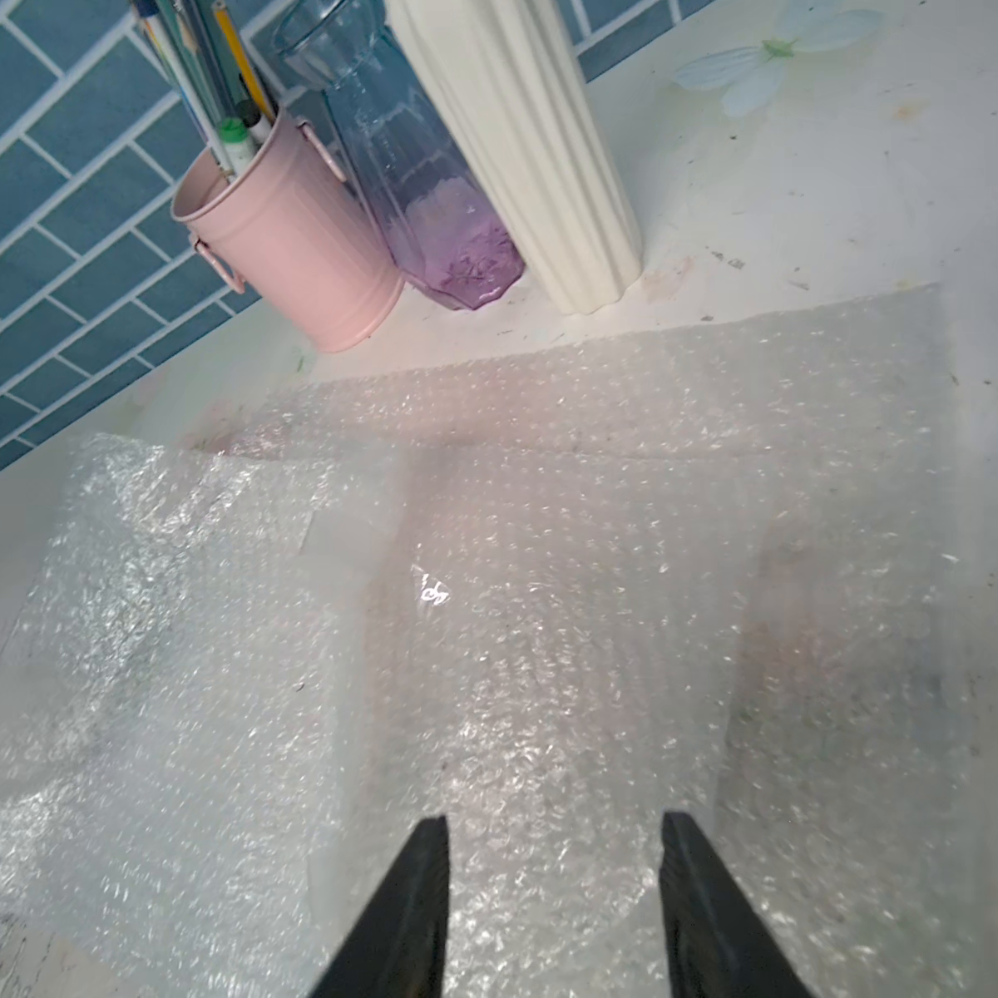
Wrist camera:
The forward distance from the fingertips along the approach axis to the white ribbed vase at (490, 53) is 19.7 cm.
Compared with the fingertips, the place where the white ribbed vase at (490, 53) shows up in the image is higher.
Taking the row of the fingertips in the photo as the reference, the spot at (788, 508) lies above it.
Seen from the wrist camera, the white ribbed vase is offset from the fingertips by 2.0 cm to the left.
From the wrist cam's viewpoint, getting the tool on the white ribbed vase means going up.
